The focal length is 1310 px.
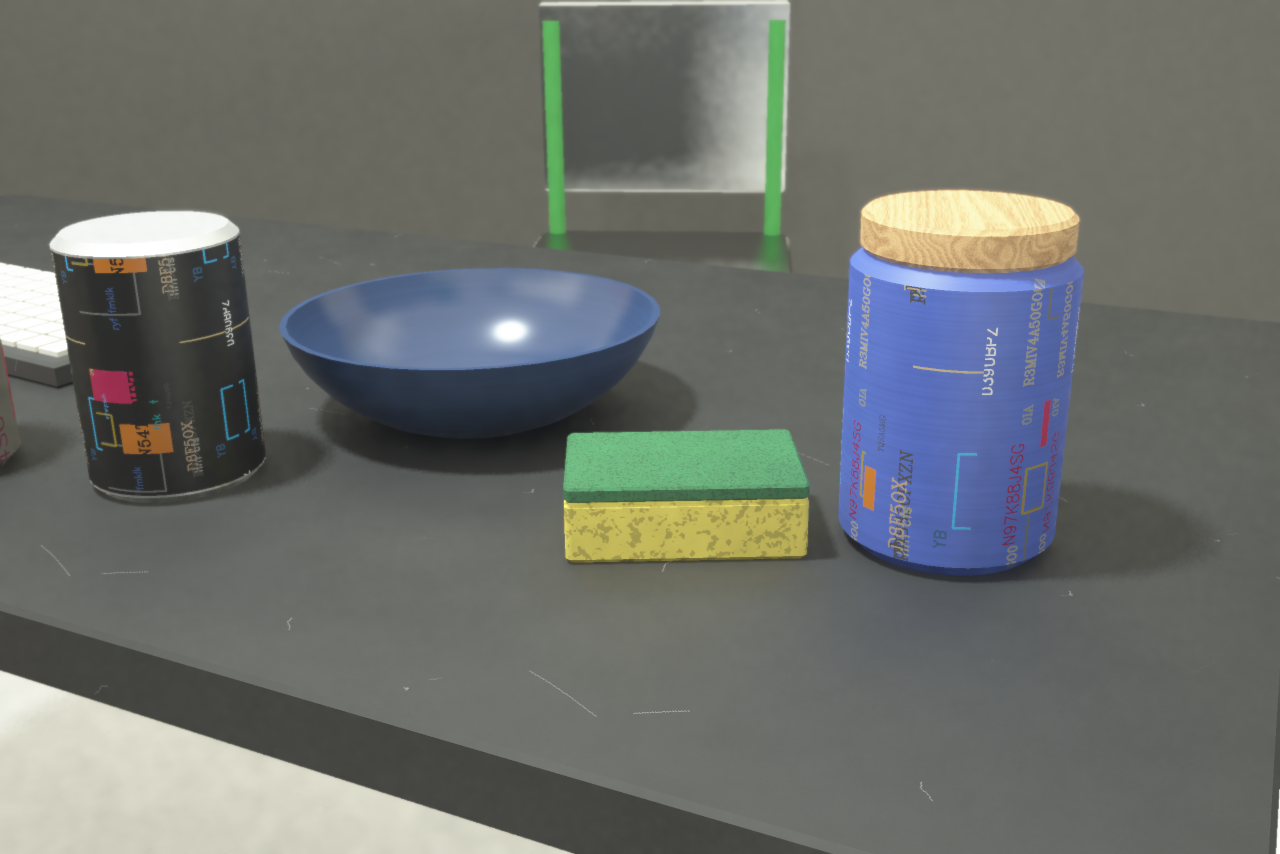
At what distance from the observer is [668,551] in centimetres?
48.9

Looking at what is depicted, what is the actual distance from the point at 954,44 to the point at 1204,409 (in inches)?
88.71

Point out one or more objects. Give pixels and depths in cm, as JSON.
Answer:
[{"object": "can", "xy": [160, 353], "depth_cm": 52.3}, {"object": "jar", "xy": [958, 378], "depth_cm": 44.7}]

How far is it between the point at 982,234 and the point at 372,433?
31.4 centimetres

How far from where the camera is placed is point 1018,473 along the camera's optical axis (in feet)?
1.513

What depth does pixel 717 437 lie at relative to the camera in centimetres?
52.7

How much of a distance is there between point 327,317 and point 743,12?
5.474 feet

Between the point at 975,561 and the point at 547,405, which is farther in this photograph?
the point at 547,405

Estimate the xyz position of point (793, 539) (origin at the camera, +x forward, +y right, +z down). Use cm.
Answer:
(48.8, 5.7, 4.2)

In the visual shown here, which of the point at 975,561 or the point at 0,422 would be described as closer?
the point at 975,561

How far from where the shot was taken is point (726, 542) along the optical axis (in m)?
0.488

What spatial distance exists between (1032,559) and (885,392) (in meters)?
0.091

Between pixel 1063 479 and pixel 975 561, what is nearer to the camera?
pixel 975 561

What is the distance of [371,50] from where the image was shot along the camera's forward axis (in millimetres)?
2825

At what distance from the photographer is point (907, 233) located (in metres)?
0.443

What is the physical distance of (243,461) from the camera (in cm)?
56.1

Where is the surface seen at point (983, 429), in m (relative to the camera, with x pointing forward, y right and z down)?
(0.452, 0.119, 0.001)

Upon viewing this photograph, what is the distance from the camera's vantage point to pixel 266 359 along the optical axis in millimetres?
736
